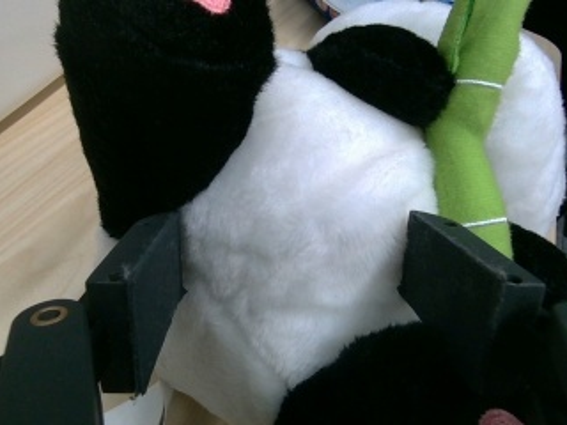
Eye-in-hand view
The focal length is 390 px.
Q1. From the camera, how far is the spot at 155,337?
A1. Roughly 3.0 inches.

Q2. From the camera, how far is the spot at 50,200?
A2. Roughly 7.6 inches.

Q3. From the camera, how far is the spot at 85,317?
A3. Roughly 2.5 inches.

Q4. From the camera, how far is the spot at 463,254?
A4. Roughly 3.1 inches.

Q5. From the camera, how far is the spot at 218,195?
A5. Roughly 3.8 inches.

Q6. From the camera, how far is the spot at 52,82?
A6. Roughly 8.9 inches.

